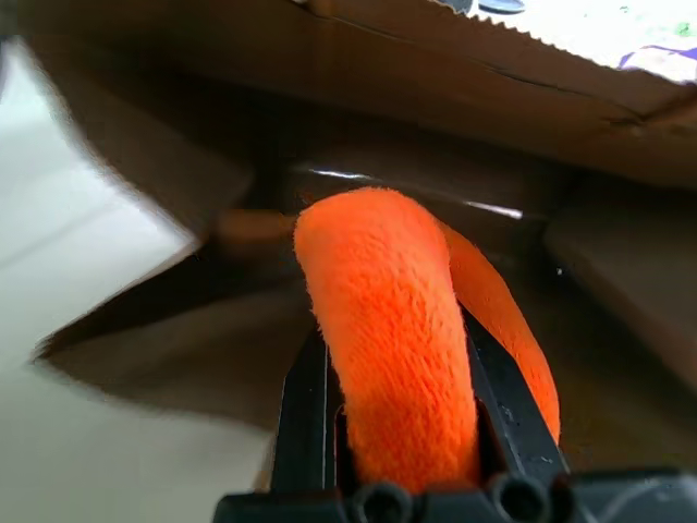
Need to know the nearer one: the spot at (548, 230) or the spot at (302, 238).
The spot at (302, 238).
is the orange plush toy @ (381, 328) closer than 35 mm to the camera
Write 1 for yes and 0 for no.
0
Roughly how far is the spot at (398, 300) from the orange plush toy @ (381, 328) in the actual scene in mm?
5 mm.
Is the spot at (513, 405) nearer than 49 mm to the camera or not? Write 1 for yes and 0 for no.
0
